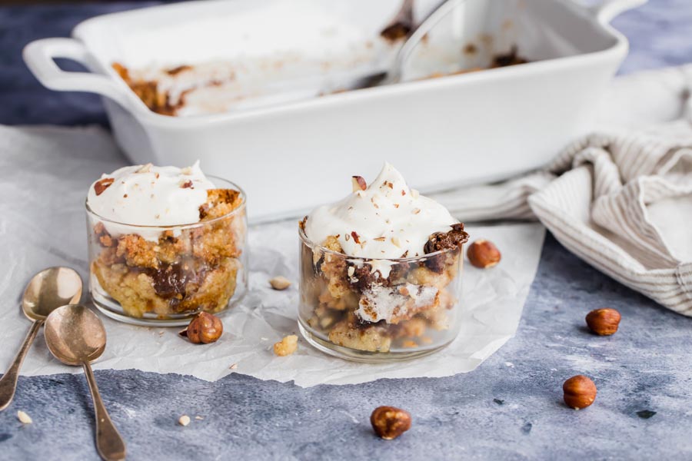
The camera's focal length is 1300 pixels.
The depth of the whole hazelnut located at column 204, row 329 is 56.7 centimeters.
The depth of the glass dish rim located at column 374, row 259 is 53.5 centimeters.
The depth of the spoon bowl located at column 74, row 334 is 55.7 centimeters.
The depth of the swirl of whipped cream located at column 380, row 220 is 54.9 centimeters.
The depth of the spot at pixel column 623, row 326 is 59.5 centimeters.
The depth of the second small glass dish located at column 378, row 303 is 54.0 centimeters.
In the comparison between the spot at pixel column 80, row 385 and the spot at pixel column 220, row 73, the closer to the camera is the spot at pixel column 80, row 385.
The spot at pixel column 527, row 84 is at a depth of 68.9 centimeters.
